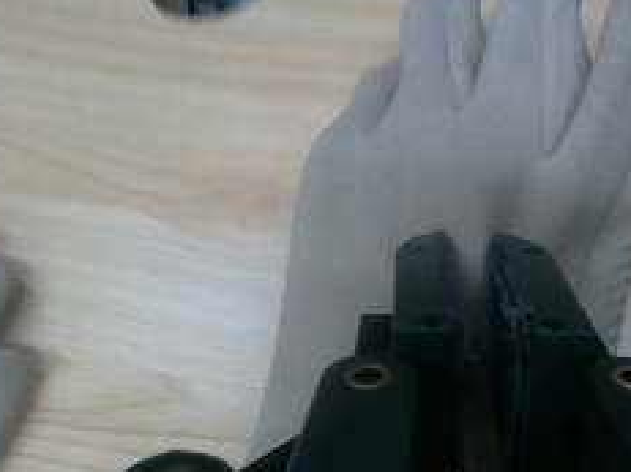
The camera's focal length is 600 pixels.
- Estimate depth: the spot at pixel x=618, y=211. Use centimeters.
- 11 centimeters
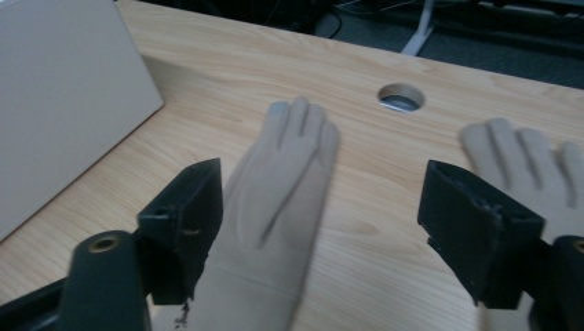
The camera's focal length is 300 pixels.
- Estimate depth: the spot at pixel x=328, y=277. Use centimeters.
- 21 centimeters
